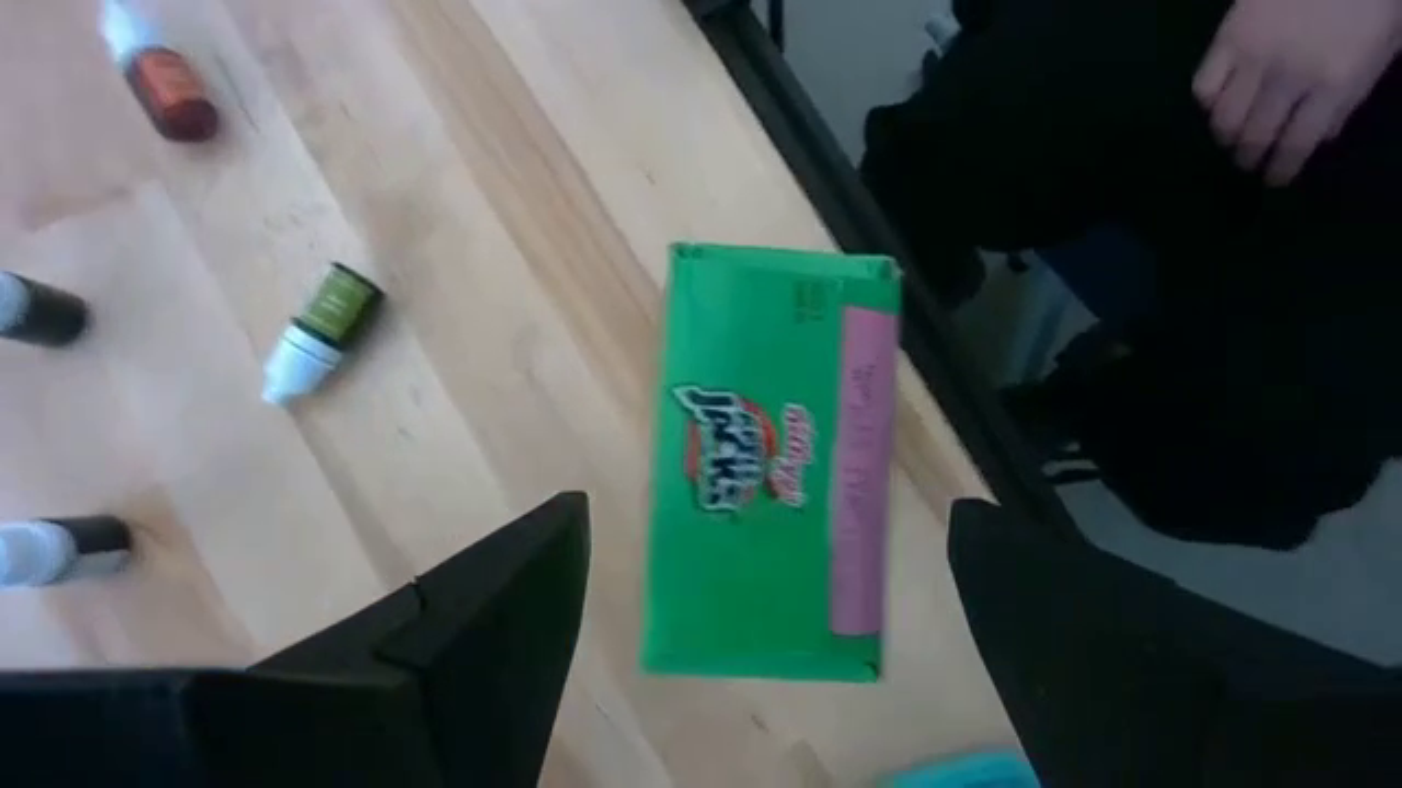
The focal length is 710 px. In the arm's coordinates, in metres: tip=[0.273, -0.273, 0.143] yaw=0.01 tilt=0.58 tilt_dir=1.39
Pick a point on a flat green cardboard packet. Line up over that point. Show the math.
Flat green cardboard packet: pixel (772, 462)
Going straight down, the gripper lands at: (766, 525)
Offset right in the image: about 0.001 m
Offset up in the image: about 0.010 m
Image right, in the arm's axes = (cos(yaw), sin(yaw)) = (cos(0.01), sin(0.01)) = (1.000, 0.010)
Image up, in the arm's axes = (-sin(yaw), cos(yaw)) = (-0.010, 1.000)
Move = offset right * image right + offset up * image up = 0.001 * (1.000, 0.010) + 0.010 * (-0.010, 1.000) = (0.001, 0.010) m
Target = tip + move = (0.273, -0.273) + (0.001, 0.010) = (0.274, -0.263) m
Distance to move = sqrt(0.001^2 + 0.010^2) = 0.010 m
Lined up before moving (within 0.02 m)? 0.010 < 0.02, so yes
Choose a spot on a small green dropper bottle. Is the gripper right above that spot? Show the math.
Small green dropper bottle: pixel (320, 327)
Going straight down, the gripper lands at: (766, 525)
Offset right in the image: about -0.115 m
Offset up in the image: about 0.063 m
Image right, in the arm's axes = (cos(yaw), sin(yaw)) = (cos(0.01), sin(0.01)) = (1.000, 0.010)
Image up, in the arm's axes = (-sin(yaw), cos(yaw)) = (-0.010, 1.000)
Move = offset right * image right + offset up * image up = -0.115 * (1.000, 0.010) + 0.063 * (-0.010, 1.000) = (-0.116, 0.062) m
Target = tip + move = (0.273, -0.273) + (-0.116, 0.062) = (0.157, -0.211) m
Distance to move = sqrt((-0.116)^2 + 0.062^2) = 0.132 m
Lined up (within 0.02 m)? 0.132 >= 0.02, so no
